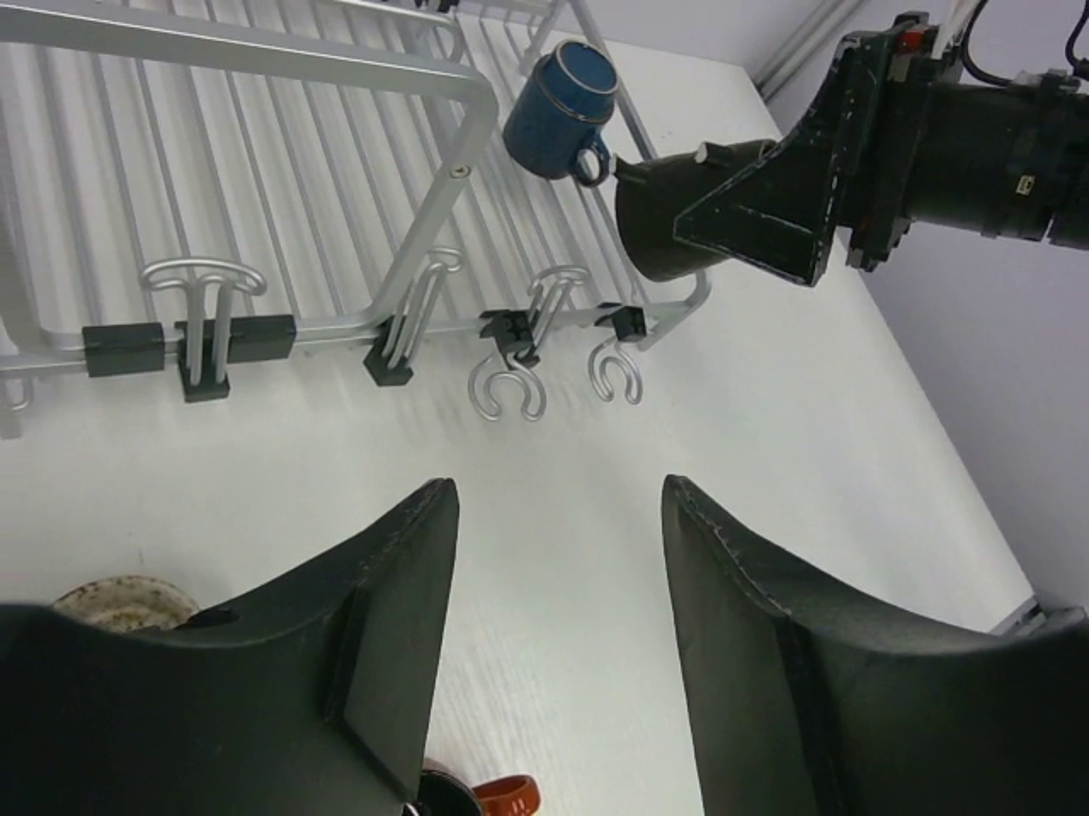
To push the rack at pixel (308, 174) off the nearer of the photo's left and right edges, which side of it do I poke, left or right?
right

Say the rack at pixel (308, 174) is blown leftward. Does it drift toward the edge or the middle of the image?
the edge

